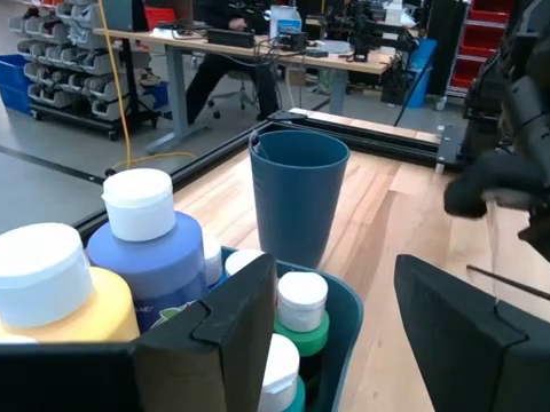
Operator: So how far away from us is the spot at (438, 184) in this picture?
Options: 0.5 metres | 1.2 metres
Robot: 0.5 metres
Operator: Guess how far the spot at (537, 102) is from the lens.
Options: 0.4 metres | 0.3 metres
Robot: 0.3 metres
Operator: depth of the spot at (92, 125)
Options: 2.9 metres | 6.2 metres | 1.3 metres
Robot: 2.9 metres
